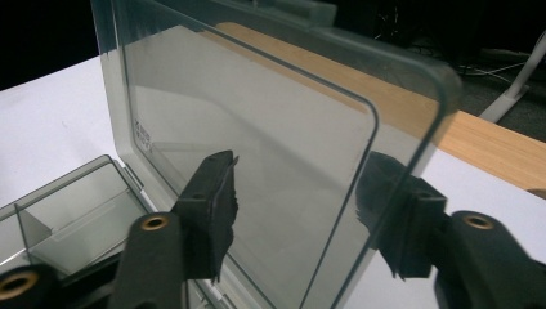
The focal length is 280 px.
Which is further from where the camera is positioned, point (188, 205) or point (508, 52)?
point (508, 52)

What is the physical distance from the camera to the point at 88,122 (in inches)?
12.44

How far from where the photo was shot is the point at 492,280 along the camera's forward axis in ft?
0.163

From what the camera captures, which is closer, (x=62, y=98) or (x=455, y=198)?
(x=455, y=198)

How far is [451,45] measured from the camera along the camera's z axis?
1347mm

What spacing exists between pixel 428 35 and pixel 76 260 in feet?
6.223

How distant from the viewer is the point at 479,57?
62.99 inches

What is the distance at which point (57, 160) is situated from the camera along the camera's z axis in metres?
0.276

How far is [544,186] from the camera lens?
9.38 inches

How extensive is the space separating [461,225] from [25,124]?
42.2 cm

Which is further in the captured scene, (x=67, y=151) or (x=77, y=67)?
(x=77, y=67)

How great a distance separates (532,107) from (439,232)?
1.672m

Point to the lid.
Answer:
[271,147]

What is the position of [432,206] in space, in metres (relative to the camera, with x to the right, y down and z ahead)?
(0.039, 0.013, 0.068)

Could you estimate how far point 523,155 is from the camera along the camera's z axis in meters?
0.264

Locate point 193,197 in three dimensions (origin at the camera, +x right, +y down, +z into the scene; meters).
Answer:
(-0.020, 0.011, 0.070)

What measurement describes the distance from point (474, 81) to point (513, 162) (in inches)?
59.07

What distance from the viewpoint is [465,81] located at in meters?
1.452
